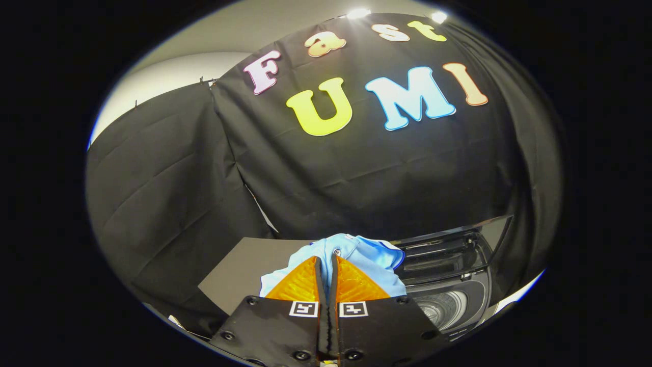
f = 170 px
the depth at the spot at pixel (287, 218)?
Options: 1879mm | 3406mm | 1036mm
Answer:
1036mm
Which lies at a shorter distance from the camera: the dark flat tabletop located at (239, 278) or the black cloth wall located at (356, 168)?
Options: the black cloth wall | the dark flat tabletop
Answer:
the dark flat tabletop
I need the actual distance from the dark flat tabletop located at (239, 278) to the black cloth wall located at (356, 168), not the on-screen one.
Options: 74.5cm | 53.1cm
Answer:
74.5cm
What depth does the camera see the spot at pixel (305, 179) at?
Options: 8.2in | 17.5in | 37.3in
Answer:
37.3in
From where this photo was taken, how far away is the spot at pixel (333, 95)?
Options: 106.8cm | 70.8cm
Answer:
70.8cm
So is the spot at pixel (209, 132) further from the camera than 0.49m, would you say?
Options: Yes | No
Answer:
Yes
